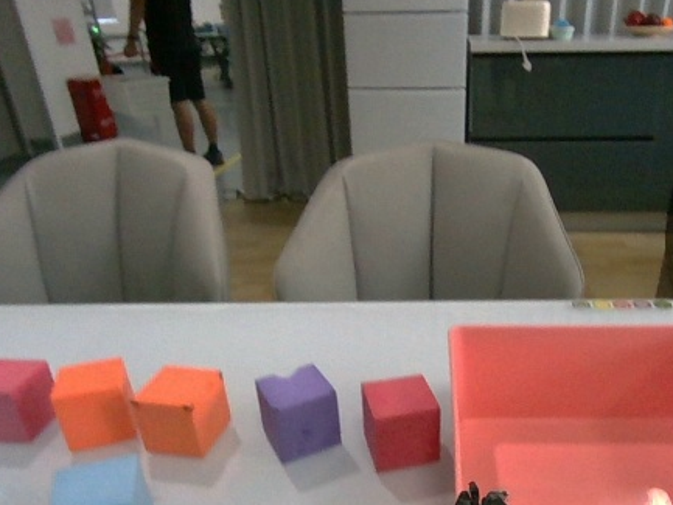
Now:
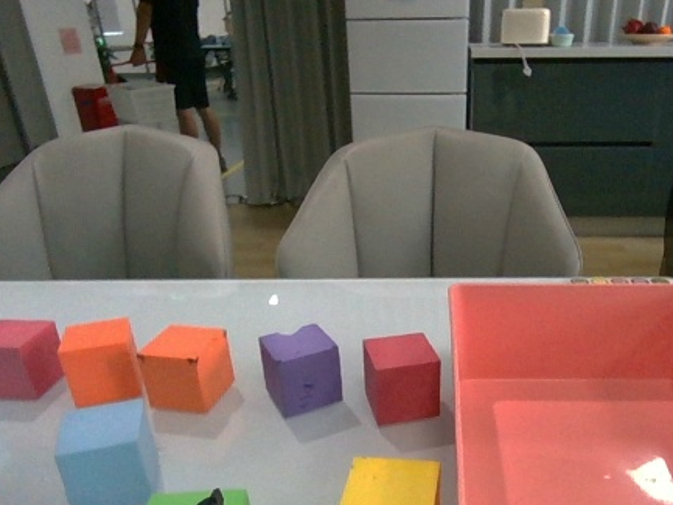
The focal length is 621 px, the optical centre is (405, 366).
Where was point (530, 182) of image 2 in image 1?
[531, 198]
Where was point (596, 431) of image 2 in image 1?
[598, 478]
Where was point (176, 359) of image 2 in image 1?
[171, 406]
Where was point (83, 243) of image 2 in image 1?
[77, 259]
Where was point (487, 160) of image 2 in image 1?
[487, 176]
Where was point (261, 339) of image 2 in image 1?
[258, 382]
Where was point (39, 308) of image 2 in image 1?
[32, 340]
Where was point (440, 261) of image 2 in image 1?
[439, 279]
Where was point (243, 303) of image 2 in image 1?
[239, 332]
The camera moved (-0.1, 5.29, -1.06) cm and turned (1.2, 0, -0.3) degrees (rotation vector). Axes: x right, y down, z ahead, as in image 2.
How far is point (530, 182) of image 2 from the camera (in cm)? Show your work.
Same point in image 1: (531, 198)
Lens distortion: small
Corrected for the turn = (531, 198) rotated by (-1.2, 0, 0.3) degrees = (531, 213)
Parallax in y = 213 - 182 = 31 px
Pixels from centre = 213 - 366 = -153 px
Depth = (focal length * move down - pixels from centre * move ahead) / parallax = (621 * 5.29 - (-153) * (-1.06)) / 31 = (3285.09 - 162.18) / 31 = 3122.91 / 31 = 100.7 cm
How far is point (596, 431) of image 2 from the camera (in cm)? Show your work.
Same point in image 1: (598, 478)
Lens distortion: small
Corrected for the turn = (598, 478) rotated by (-1.2, 0, 0.3) degrees = (598, 492)
Parallax in y = 492 - 431 = 61 px
Pixels from centre = 492 - 366 = 126 px
Depth = (focal length * move down - pixels from centre * move ahead) / parallax = (621 * 5.29 - 126 * (-1.06)) / 61 = (3285.09 - (-133.56)) / 61 = 3418.65 / 61 = 56.0 cm
